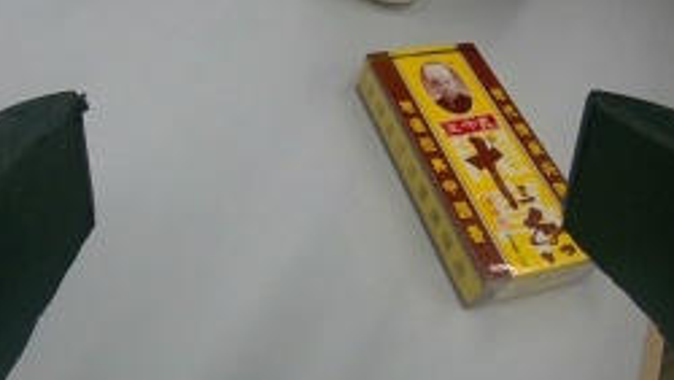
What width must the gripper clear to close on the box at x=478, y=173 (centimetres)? I'd put it at 6.3 cm.
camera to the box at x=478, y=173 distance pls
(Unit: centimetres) Roughly 23.8 cm.
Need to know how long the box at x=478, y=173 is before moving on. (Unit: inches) Around 4.7 in, longest side.
